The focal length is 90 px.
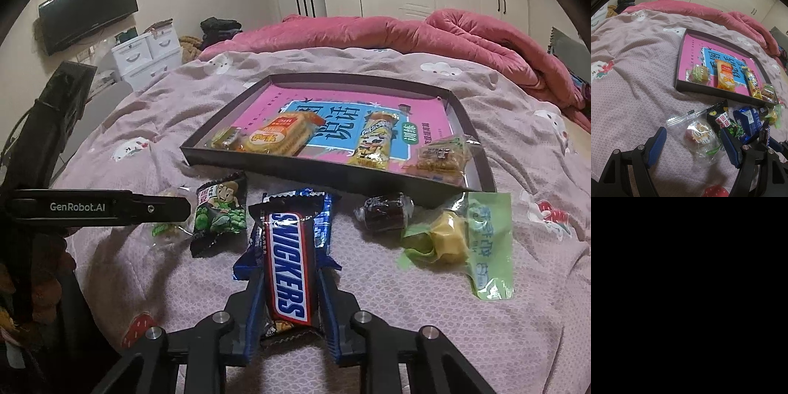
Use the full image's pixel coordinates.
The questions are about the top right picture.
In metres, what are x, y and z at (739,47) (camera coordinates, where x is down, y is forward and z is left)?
(-0.195, 0.278, -0.183)

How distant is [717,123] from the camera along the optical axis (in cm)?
12.8

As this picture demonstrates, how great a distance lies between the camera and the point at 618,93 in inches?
4.67

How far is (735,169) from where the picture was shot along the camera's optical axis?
10.9 cm

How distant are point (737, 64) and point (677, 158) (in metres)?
0.287

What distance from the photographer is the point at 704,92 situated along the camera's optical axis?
0.148 m

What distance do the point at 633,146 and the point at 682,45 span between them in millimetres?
236

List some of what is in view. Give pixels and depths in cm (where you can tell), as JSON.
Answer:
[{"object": "clear-wrapped pastry", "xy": [701, 134]}, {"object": "orange packet", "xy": [725, 75], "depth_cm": 16.6}, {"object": "small green-wrapped cake", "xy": [700, 73], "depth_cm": 15.0}, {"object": "yellow stick packet", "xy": [753, 82], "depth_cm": 19.8}]

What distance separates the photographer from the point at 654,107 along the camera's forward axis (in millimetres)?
120

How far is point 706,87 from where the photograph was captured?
135 millimetres

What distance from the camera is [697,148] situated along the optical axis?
0.108 metres

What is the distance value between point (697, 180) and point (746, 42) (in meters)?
0.627

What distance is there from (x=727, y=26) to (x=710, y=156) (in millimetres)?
811

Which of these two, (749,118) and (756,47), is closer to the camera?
(749,118)

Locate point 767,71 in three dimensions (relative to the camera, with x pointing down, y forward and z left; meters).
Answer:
(-0.122, 0.284, -0.328)

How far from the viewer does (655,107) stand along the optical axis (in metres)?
0.120

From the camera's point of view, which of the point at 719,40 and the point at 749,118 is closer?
the point at 749,118

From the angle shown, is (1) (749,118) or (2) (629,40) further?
(2) (629,40)
